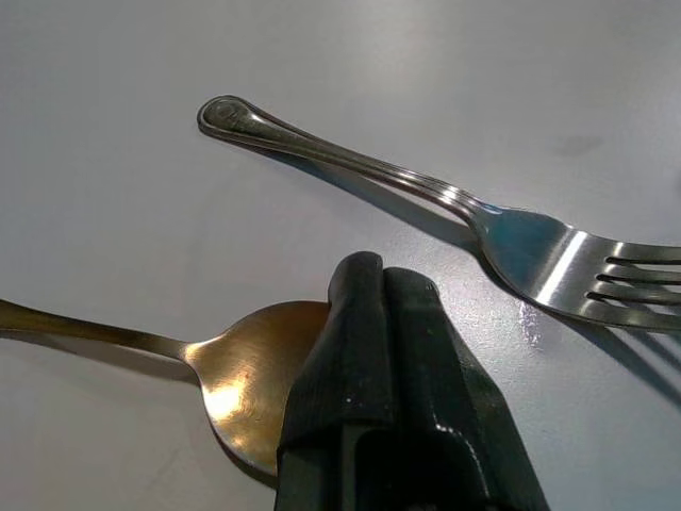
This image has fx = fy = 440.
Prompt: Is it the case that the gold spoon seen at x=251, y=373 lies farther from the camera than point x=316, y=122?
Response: nope

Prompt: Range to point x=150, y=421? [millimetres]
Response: Depth: 106 millimetres.

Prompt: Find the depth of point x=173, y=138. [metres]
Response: Point x=173, y=138 sits about 0.170 metres away.

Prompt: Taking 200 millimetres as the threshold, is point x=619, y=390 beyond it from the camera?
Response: nope

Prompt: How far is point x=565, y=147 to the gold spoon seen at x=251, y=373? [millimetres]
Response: Roughly 121 millimetres.

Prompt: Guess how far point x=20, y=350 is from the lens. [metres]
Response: The depth is 0.122 metres.

